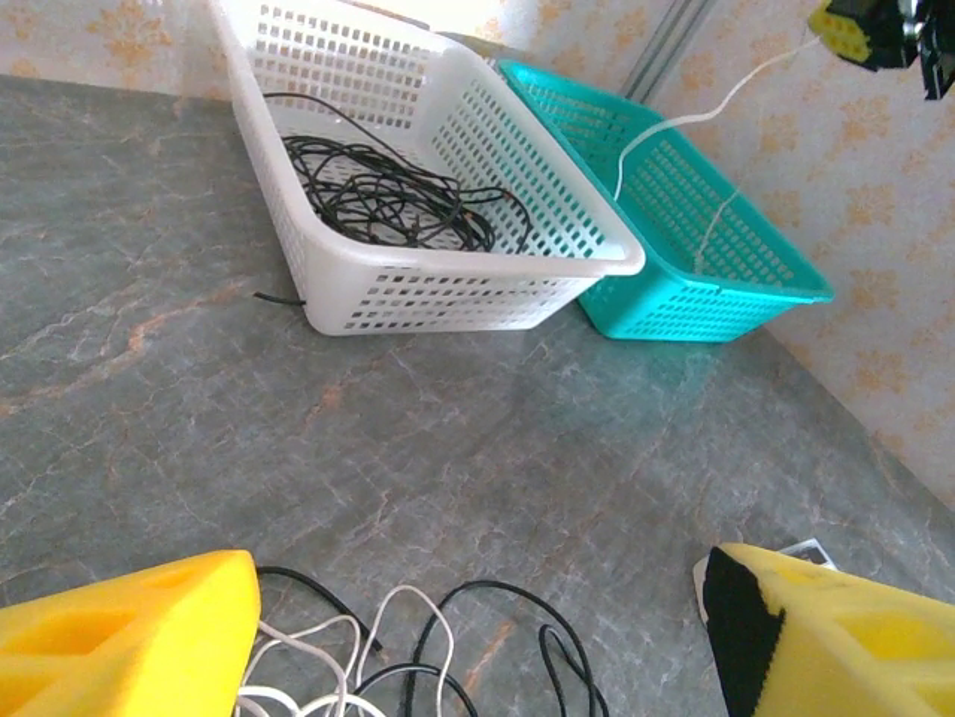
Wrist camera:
left/right shift for the teal basket near [697, 292] = Right by 17.9cm
the teal basket near [697, 292] along-axis offset from the jaw tips = 38.9cm
